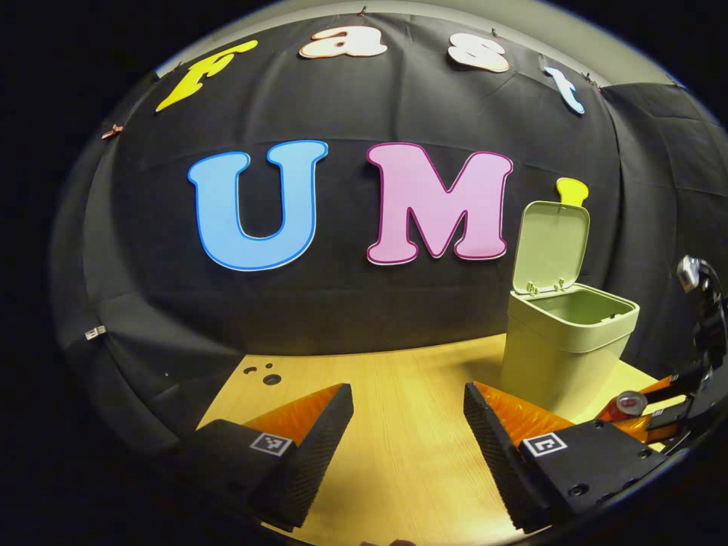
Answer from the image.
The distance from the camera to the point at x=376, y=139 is 0.449 m.
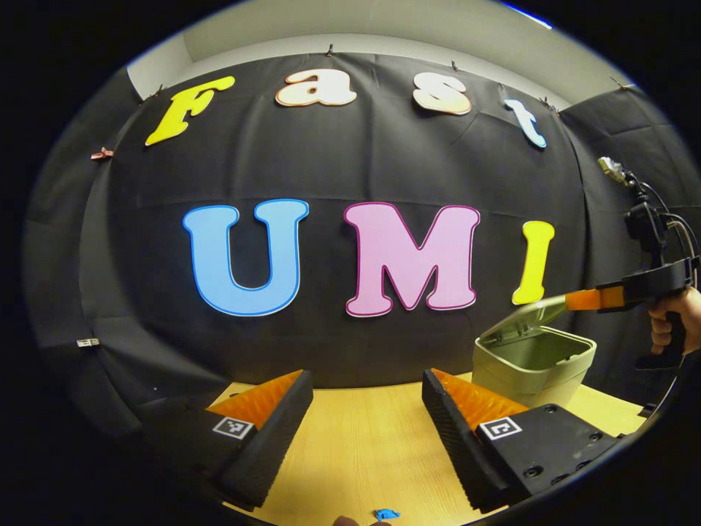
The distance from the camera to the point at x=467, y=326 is 0.601 m.
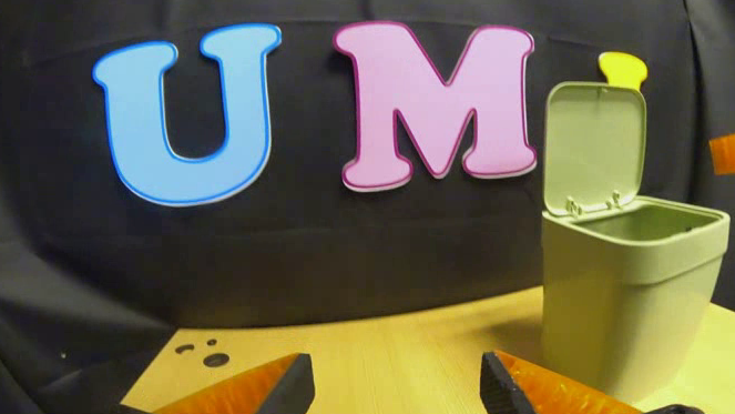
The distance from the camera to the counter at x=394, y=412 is 0.422 m.
